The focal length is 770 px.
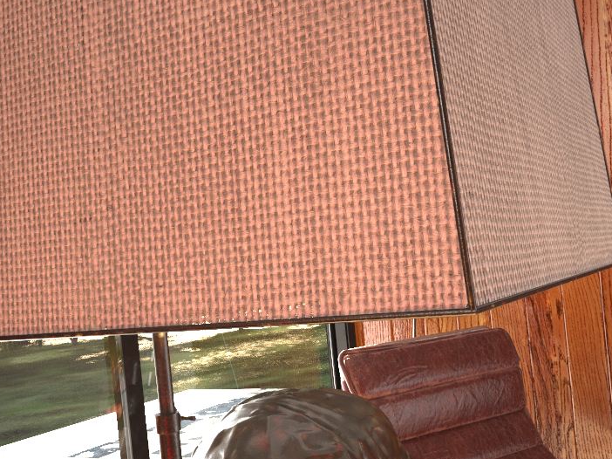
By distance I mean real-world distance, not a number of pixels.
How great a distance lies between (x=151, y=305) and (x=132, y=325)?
12 millimetres

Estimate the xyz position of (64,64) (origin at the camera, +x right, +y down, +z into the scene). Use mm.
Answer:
(-98, -67, 325)

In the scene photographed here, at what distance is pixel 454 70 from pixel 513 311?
2315 mm

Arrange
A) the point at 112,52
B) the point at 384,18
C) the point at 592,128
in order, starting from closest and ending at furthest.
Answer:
the point at 384,18, the point at 112,52, the point at 592,128

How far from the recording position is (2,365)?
152 centimetres

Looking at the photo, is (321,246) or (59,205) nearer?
(321,246)

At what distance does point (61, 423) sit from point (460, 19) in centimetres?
154

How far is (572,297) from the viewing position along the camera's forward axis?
7.77ft

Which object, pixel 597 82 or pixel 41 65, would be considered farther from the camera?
pixel 597 82

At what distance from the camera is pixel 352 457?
37cm

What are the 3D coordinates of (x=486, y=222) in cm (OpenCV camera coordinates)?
(6, 0, 26)

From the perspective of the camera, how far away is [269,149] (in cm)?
27

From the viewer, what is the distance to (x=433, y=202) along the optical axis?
0.78ft

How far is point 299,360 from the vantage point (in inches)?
99.7

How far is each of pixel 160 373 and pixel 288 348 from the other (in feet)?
7.12

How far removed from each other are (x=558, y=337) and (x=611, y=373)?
0.19 m

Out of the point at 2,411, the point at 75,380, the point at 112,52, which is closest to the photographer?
the point at 112,52

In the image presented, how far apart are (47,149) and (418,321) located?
7.82ft

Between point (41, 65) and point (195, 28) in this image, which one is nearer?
point (195, 28)

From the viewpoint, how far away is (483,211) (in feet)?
0.83

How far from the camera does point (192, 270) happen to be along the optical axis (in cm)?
28

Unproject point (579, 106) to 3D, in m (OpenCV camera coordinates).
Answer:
(0.16, -0.07, 0.45)

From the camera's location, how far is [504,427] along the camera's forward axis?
2.06 m
